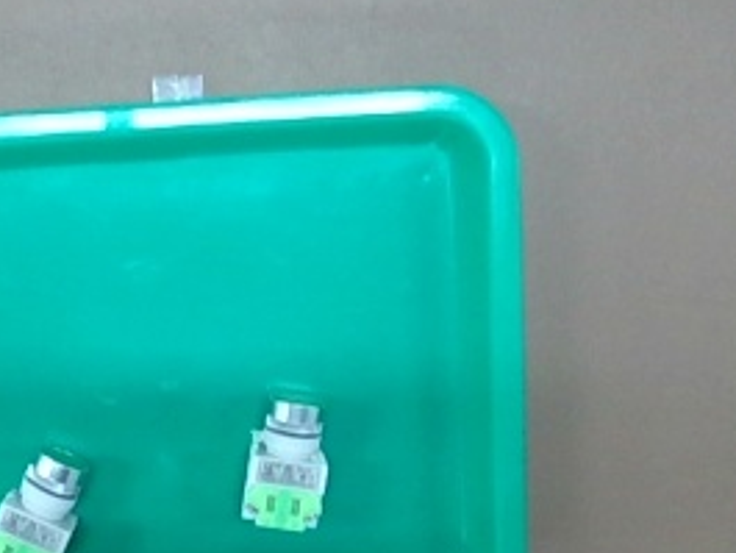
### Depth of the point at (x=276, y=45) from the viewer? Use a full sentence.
The estimated depth of the point at (x=276, y=45) from the camera is 51.7 cm.

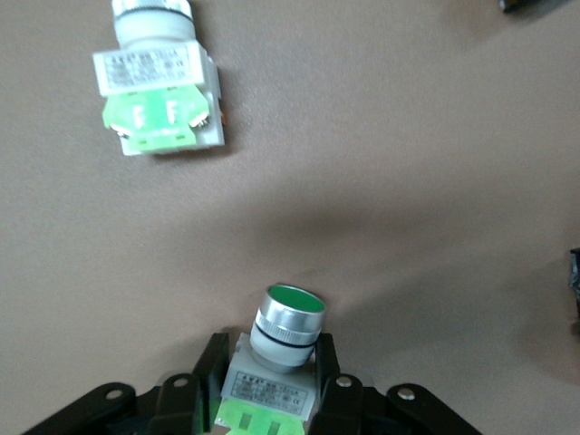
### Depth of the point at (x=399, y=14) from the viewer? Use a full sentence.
The estimated depth of the point at (x=399, y=14) from the camera is 14.4 cm.

